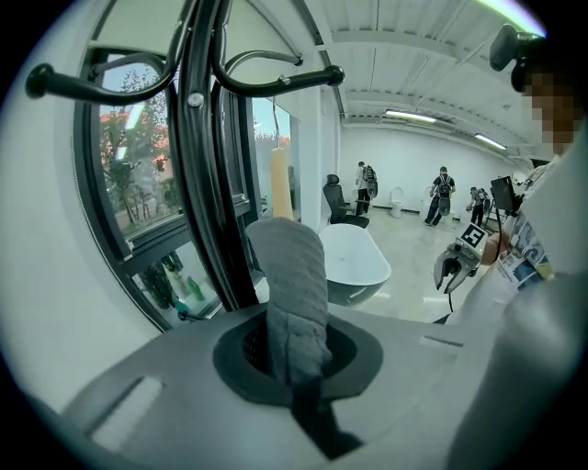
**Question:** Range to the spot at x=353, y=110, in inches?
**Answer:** 104.6 in

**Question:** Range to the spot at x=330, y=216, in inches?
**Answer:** 86.4 in

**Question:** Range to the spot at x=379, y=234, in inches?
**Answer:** 96.6 in

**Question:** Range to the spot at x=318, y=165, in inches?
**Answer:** 52.7 in

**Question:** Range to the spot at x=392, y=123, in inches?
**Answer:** 101.2 in

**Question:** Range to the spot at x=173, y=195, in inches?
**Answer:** 17.8 in

